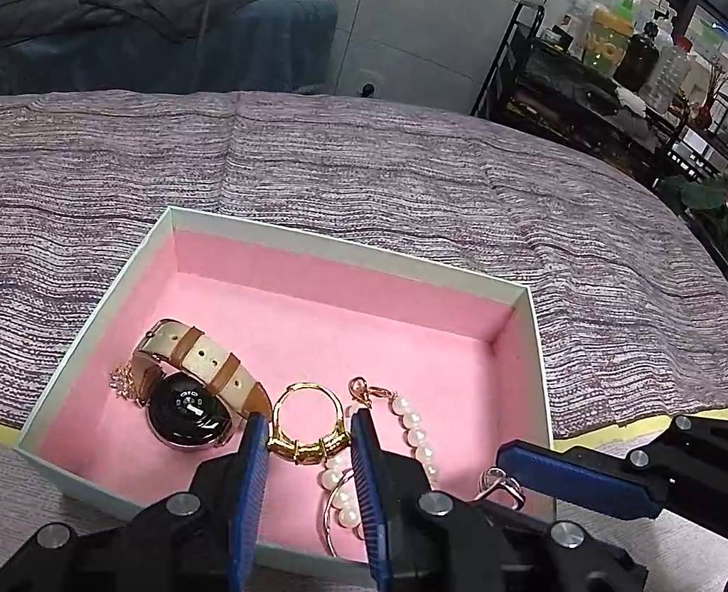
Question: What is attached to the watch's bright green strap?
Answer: The watch's strap is not bright green; it is beige and brown, and it is attached to a round, dark watch case.

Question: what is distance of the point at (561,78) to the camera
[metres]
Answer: 0.682 m.

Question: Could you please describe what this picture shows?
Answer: An open box holding a watch and several pieces of jewellery rests on a cloth-covered surface, with dark gripper fingers in the foreground and a cluttered black stand in the background.

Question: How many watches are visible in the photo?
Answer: There is one watch visible.

